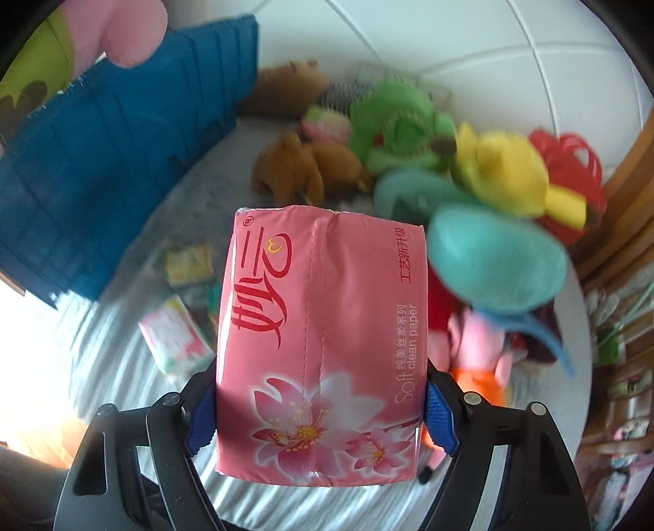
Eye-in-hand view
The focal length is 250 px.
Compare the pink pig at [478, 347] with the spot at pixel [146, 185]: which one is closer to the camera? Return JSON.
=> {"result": "pink pig at [478, 347]"}
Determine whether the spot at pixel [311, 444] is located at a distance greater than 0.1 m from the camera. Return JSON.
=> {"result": false}
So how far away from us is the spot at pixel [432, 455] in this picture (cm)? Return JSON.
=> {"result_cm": 24.7}
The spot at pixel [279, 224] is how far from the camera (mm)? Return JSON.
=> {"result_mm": 92}
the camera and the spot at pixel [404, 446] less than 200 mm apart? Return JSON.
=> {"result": true}
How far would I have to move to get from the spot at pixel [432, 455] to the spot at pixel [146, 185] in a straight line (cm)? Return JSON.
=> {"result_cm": 56.1}
